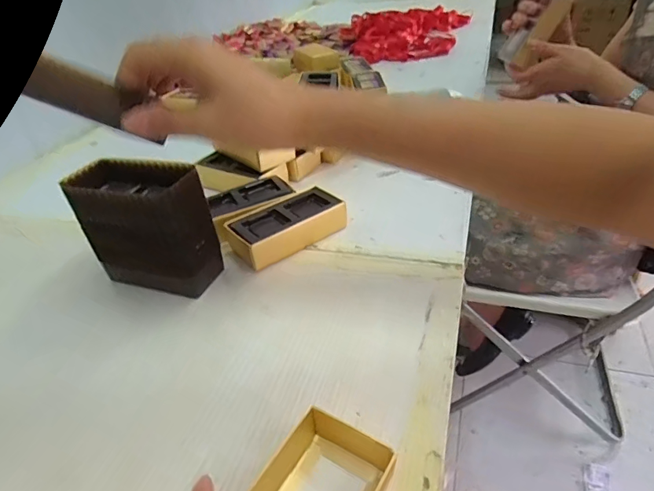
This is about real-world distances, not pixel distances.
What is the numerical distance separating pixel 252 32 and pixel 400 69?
0.534 metres

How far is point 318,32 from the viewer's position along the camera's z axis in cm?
125.3

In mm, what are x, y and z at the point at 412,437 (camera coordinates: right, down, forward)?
(54, 122, 285)

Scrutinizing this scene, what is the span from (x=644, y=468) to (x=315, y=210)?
955 mm

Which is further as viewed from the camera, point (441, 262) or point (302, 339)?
point (441, 262)

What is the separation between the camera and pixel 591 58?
66.4 cm

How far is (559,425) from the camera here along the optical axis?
1.017 metres

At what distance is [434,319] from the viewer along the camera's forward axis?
364mm

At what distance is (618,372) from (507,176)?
1.115 metres

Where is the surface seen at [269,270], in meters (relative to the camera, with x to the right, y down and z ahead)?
(-0.056, 0.025, 0.437)

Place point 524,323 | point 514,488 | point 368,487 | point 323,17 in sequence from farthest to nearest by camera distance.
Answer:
point 323,17
point 524,323
point 514,488
point 368,487

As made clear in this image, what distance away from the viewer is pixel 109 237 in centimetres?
39.5

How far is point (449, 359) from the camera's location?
32.9 cm

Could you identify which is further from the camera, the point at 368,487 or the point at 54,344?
the point at 54,344

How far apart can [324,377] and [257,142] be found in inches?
6.96

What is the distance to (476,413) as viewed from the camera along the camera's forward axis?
105.6 centimetres

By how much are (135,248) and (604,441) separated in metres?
1.054

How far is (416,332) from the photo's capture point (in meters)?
0.357

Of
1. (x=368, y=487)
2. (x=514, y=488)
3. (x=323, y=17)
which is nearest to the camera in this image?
(x=368, y=487)

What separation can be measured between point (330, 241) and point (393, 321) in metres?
0.124

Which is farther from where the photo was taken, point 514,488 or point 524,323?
point 524,323

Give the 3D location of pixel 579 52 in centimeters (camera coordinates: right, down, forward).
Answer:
(37.4, -28.6, 66.3)

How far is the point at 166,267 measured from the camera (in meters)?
0.395
